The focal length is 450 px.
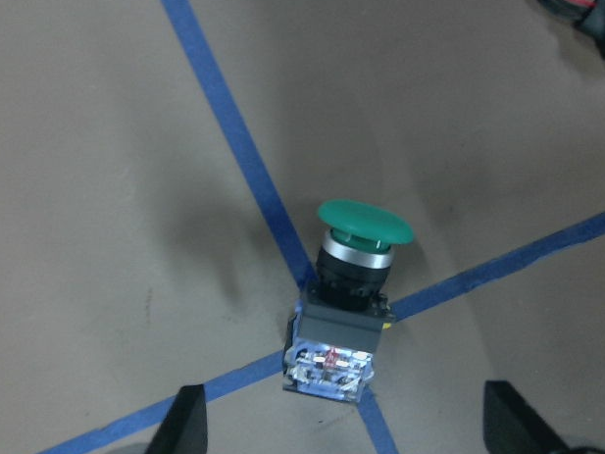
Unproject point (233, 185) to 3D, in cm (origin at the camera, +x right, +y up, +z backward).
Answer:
(-3.0, 1.8, -19.7)

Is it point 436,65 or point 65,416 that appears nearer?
point 436,65

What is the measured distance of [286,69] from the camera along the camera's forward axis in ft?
0.615

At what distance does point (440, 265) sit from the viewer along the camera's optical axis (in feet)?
0.681

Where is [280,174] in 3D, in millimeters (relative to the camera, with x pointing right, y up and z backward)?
(-9, 23, -197)

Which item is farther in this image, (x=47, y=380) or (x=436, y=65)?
(x=47, y=380)

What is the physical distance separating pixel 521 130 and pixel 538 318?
0.291ft

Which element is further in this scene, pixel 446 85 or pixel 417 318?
pixel 417 318

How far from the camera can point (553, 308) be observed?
214 mm

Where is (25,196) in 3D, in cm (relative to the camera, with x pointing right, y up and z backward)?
(-11.8, 1.3, -19.5)

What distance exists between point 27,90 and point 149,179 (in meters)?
0.059

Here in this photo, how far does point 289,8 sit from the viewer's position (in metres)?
0.183

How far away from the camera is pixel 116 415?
0.218 metres

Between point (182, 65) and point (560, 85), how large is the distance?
15.8cm

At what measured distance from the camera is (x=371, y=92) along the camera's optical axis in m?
0.191

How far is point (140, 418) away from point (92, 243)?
0.289ft

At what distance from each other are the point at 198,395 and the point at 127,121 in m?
0.116

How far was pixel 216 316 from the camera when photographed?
209 millimetres

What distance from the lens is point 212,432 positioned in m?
0.222

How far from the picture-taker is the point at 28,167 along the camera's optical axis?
0.192 meters

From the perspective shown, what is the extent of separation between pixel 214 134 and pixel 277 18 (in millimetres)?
53
